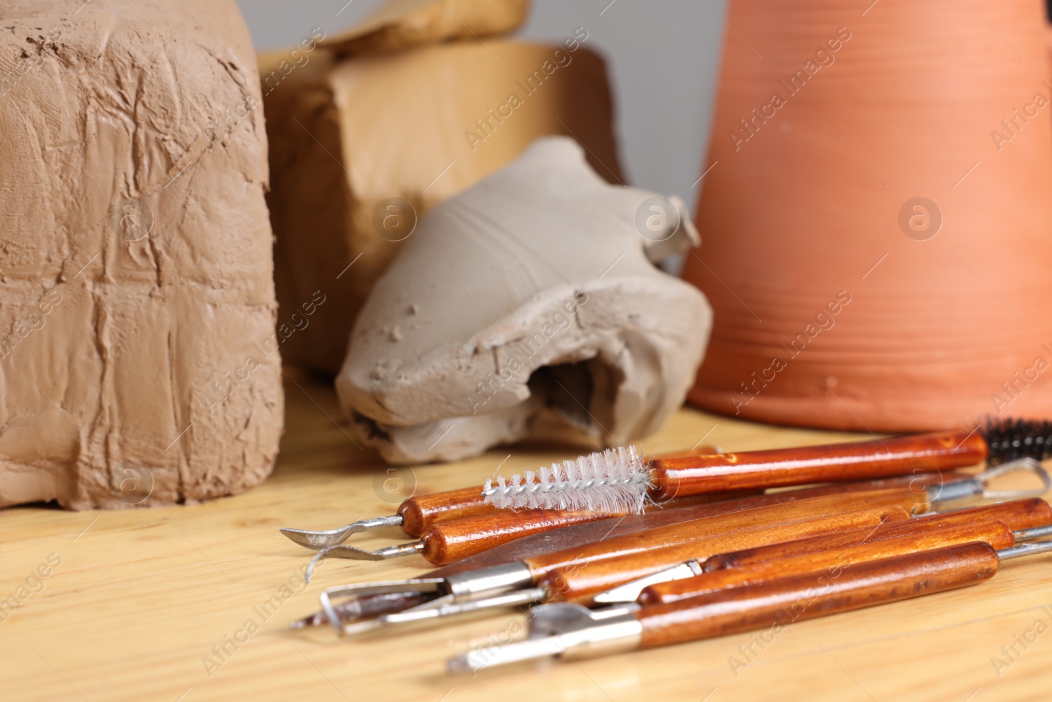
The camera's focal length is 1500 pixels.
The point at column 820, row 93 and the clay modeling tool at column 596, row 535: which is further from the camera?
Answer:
The point at column 820, row 93.
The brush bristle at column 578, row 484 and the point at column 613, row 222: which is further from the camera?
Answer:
The point at column 613, row 222.
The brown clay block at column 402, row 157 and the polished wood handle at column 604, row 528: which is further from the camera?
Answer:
The brown clay block.
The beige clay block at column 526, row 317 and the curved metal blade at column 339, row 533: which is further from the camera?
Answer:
The beige clay block.
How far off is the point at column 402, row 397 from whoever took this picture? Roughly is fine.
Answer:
About 374 mm.
